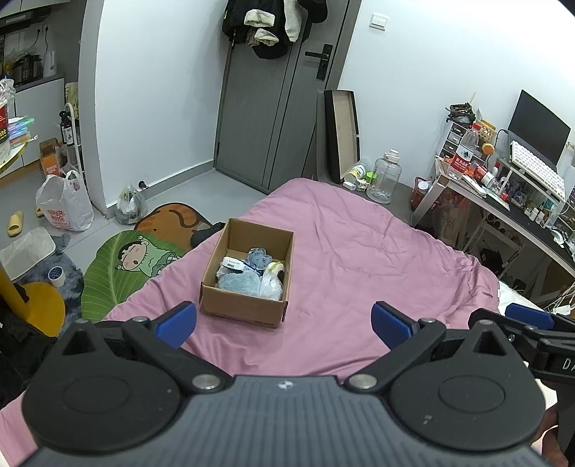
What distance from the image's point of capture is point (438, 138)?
1.109 meters

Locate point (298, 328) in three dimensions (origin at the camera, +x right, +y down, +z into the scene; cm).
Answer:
(2.8, 18.2, 52.1)

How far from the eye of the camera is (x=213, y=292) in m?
0.446

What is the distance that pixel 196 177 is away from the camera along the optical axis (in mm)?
1817

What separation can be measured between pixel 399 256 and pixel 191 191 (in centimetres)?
137.2

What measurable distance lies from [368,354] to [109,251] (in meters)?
1.217

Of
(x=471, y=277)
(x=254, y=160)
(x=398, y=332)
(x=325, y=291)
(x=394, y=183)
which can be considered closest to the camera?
(x=398, y=332)

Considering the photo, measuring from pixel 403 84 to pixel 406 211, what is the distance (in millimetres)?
649

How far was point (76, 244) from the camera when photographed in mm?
1081

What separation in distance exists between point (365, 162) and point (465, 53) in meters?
0.848

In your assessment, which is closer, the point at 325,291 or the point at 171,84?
the point at 325,291

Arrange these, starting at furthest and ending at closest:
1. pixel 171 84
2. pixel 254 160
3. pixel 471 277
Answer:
1. pixel 254 160
2. pixel 171 84
3. pixel 471 277

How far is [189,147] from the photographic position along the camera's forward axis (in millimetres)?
1636

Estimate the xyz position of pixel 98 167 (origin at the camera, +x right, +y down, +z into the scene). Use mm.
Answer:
(-960, -371, 1100)

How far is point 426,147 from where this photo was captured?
116.9 cm

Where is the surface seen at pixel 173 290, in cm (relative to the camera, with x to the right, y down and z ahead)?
(-22.8, 10.7, 50.9)

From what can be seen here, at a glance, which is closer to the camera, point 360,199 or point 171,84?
point 360,199

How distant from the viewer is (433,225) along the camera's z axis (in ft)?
4.309

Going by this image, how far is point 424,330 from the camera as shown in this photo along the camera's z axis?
85 mm

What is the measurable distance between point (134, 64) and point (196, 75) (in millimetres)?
456

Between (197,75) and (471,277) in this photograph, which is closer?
(471,277)

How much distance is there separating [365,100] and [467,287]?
3.406 feet

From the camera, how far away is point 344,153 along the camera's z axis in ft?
3.877
